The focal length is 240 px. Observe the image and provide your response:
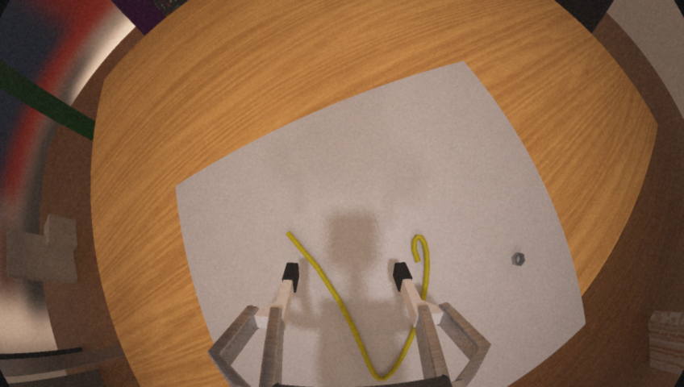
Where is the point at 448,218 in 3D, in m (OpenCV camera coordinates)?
(0.104, 0.024, 0.218)

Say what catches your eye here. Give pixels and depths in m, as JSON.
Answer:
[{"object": "nut", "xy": [521, 259], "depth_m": 0.192}]

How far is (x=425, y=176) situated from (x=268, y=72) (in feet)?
0.835

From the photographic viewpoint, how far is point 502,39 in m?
0.265

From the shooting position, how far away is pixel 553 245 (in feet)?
0.624

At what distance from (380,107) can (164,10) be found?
1229mm

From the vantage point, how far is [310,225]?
236 mm

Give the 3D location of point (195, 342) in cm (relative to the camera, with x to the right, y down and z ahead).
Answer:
(-18.5, 18.8, 22.2)

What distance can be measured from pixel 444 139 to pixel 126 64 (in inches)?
33.78

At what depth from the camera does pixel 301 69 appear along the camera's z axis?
0.291 metres

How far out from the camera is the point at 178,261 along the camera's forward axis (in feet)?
0.822

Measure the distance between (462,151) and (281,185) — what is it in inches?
7.81

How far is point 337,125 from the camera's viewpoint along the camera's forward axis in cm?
26.0

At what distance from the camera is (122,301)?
25.1 centimetres

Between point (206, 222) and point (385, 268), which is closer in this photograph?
point (385, 268)

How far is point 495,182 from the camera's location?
21.9 centimetres
